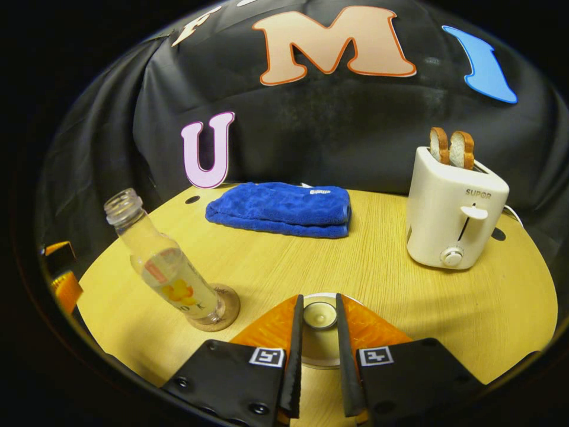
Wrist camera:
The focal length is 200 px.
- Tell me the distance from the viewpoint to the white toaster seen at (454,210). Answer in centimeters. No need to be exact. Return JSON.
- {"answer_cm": 16}
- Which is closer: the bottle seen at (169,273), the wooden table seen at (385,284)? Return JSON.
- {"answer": "bottle"}
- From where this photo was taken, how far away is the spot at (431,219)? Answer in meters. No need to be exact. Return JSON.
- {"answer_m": 0.19}
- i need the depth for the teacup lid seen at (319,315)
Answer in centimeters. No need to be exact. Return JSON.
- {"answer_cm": 12}
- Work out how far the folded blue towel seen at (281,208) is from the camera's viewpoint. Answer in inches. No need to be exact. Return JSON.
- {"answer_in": 16}
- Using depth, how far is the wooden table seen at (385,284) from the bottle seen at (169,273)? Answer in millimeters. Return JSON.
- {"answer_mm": 266}
